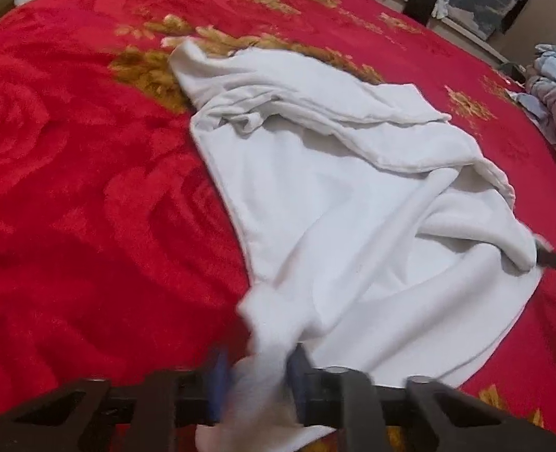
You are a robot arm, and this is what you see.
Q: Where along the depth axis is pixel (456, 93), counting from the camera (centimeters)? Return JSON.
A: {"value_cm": 86.9}
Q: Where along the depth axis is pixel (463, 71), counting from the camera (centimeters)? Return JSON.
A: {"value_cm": 114.9}
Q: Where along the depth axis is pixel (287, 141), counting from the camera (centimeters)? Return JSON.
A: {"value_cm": 35.8}
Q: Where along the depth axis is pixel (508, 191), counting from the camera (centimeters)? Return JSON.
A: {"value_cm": 47.1}
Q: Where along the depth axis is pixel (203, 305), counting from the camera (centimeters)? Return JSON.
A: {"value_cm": 22.5}
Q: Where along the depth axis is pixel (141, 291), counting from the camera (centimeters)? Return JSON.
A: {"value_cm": 21.4}
